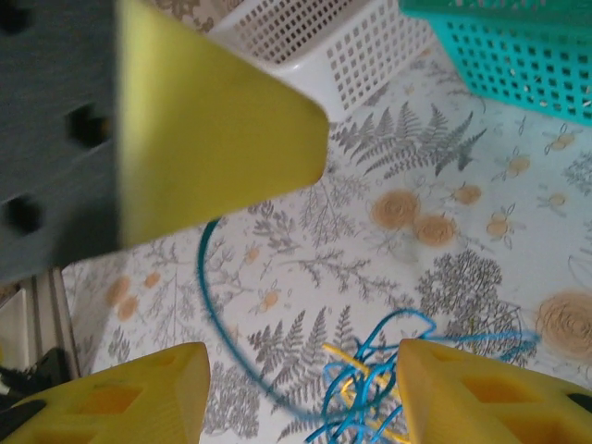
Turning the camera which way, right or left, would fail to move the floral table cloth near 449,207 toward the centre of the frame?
Left

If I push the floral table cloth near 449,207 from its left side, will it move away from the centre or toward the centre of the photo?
Away from the centre

